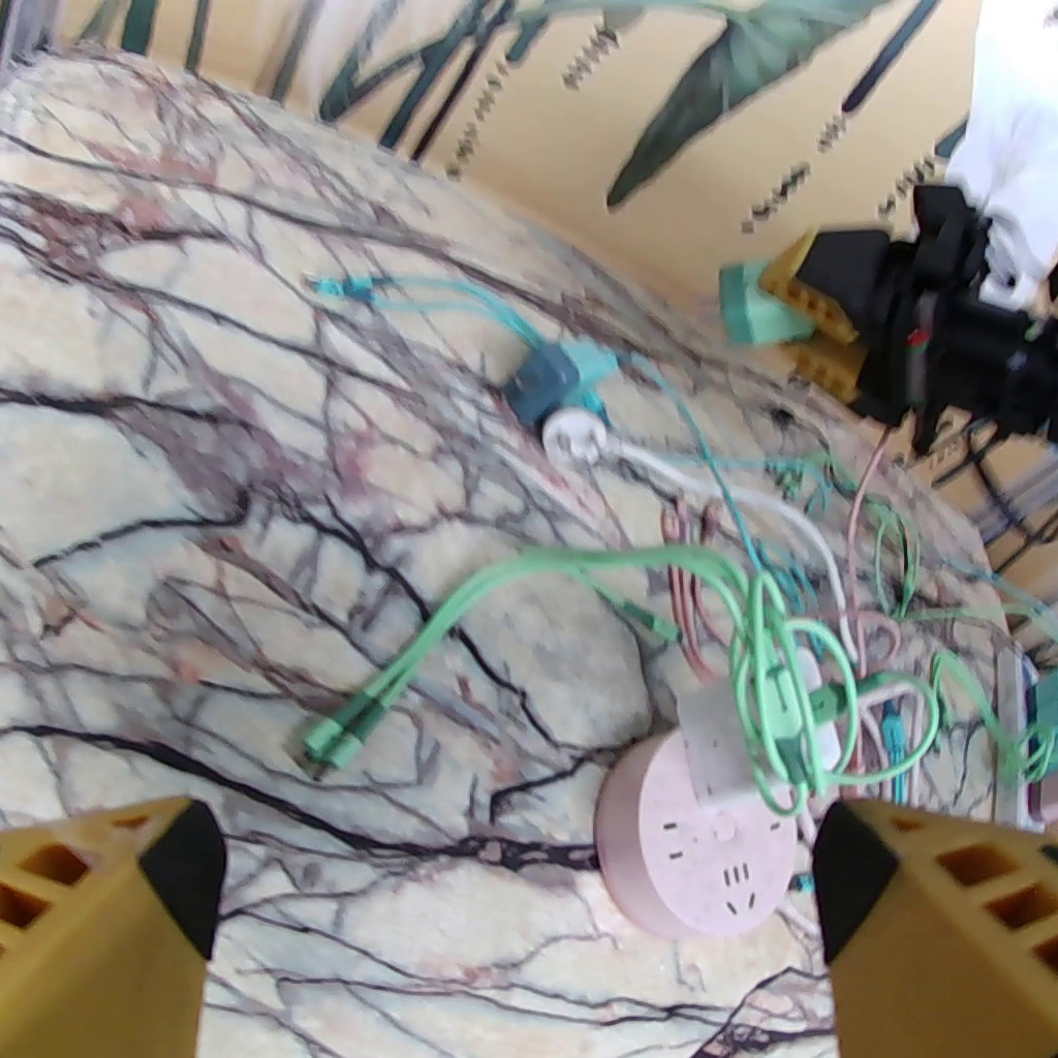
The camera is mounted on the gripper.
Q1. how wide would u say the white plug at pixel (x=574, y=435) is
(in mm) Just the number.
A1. 37

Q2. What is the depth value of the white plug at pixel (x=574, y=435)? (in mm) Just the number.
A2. 355

